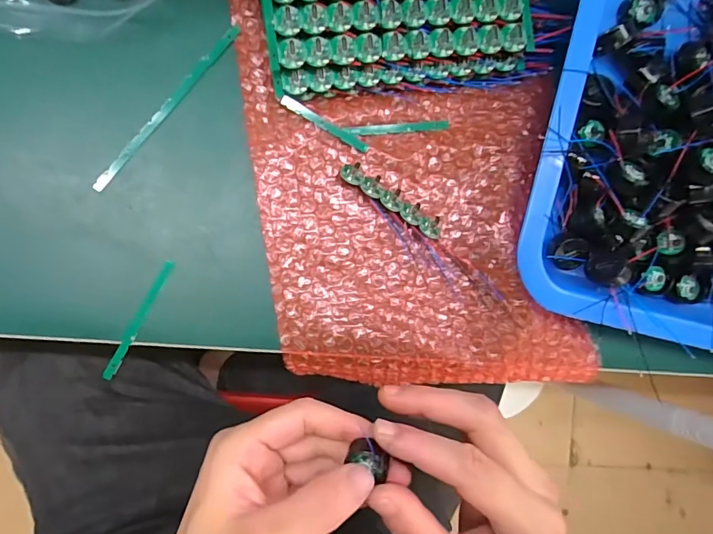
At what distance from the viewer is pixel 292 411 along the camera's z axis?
22.6 centimetres

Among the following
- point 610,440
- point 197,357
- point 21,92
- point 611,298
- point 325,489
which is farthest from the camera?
point 610,440

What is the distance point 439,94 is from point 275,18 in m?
0.11

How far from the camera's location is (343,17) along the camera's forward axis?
0.25m

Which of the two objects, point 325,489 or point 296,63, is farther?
point 296,63

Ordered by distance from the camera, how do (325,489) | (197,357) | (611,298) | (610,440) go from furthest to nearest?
(610,440), (197,357), (611,298), (325,489)

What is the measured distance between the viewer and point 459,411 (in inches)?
9.06

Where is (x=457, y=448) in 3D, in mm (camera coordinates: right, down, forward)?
(45, 83, 213)

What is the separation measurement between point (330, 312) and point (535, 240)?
0.399 feet

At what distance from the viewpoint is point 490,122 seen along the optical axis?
0.939 ft

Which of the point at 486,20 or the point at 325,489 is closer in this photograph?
the point at 325,489

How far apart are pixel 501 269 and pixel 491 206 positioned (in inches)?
1.49

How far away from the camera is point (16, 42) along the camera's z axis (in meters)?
0.23

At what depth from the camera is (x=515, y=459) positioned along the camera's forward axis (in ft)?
0.75

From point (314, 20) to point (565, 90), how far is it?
0.464 feet

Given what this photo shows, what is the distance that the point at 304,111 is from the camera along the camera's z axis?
0.26 metres

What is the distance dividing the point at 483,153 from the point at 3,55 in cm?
27.4

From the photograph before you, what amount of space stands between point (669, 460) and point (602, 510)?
20.6 cm

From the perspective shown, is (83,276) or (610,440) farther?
(610,440)

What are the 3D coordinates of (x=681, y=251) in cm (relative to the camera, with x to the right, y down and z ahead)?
(19.2, -0.9, 29.2)

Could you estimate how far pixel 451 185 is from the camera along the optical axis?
0.28 meters

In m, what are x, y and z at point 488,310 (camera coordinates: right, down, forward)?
(0.078, 0.026, 0.282)

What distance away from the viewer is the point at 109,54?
0.24m
